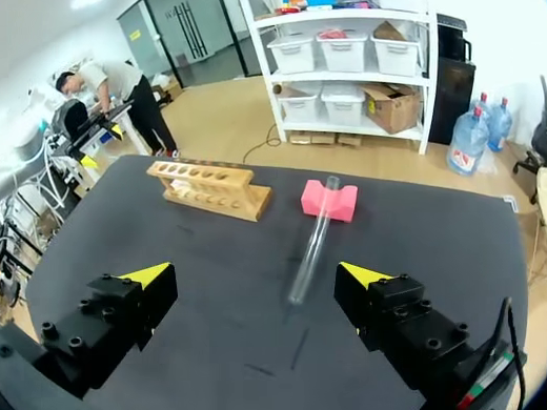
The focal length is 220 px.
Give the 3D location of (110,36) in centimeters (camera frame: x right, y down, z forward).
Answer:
(-357.7, -367.5, 280.1)

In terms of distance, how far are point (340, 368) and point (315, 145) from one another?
5.367 ft

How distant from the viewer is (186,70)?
11.644ft

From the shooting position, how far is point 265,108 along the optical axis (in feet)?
7.48

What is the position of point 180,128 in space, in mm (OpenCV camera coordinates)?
(-1176, -956, 2522)

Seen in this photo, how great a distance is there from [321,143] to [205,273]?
1.55 metres

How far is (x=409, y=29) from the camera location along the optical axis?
3.315ft

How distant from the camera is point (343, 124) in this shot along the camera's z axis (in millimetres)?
1490

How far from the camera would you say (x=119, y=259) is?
1.228ft

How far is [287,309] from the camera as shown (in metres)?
0.27

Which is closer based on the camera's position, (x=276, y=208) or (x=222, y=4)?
(x=276, y=208)

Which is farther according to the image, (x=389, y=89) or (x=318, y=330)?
(x=389, y=89)

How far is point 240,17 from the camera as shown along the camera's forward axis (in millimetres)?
2394

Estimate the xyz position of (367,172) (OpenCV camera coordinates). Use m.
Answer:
(0.628, -0.204, 1.377)

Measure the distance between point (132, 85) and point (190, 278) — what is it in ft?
5.94

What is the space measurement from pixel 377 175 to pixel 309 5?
115.9 cm

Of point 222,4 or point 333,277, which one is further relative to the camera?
point 222,4

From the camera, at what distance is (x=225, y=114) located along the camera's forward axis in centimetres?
245.0

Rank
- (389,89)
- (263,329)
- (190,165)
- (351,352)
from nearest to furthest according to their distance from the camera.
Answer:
(351,352) < (263,329) < (190,165) < (389,89)

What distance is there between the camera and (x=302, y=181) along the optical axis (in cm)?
41.2

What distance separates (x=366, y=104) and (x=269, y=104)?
48.87 inches

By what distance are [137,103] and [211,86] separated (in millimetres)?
2266

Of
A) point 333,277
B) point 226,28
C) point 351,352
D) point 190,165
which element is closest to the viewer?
point 351,352
